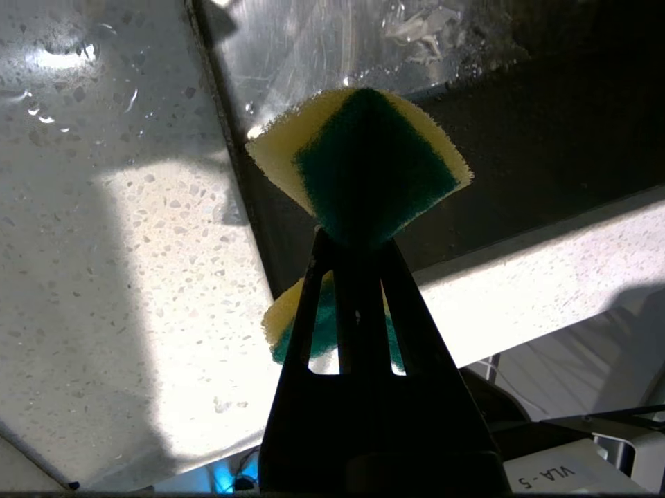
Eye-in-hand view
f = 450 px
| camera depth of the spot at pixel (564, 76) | 16.7 in. |
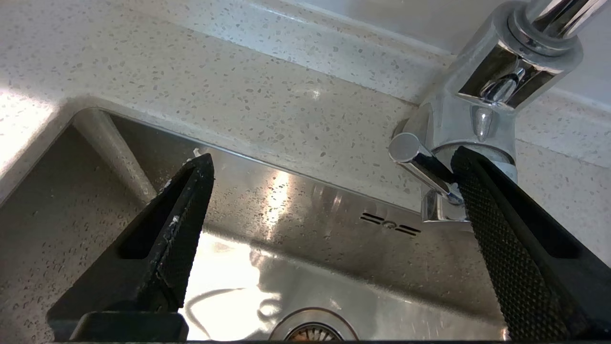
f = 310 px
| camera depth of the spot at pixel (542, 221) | 3.2 in. |
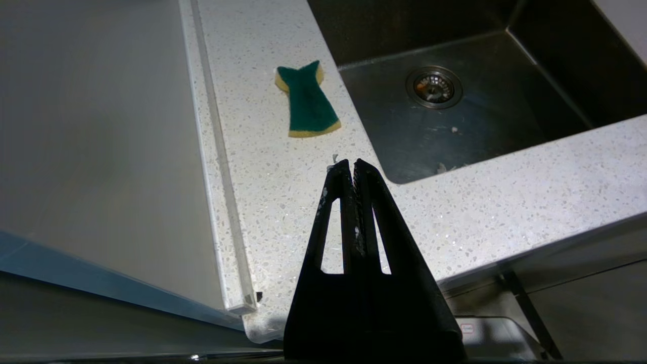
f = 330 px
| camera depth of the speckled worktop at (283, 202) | 12.6 in. |
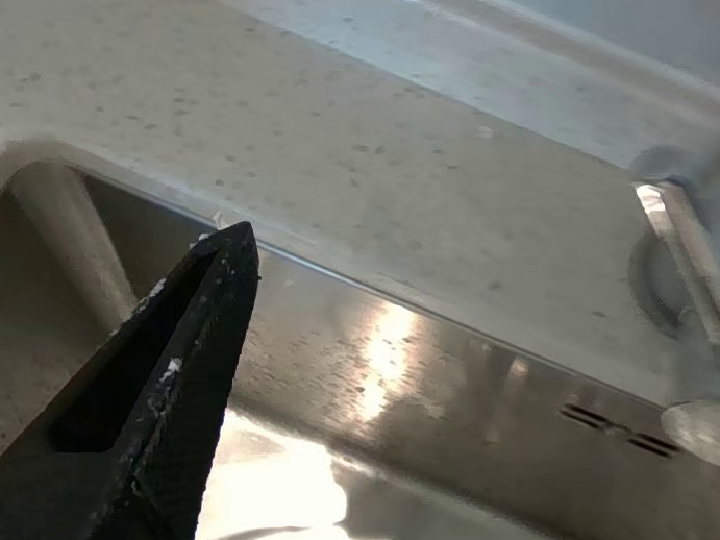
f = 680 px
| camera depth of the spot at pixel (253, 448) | 18.0 in. |
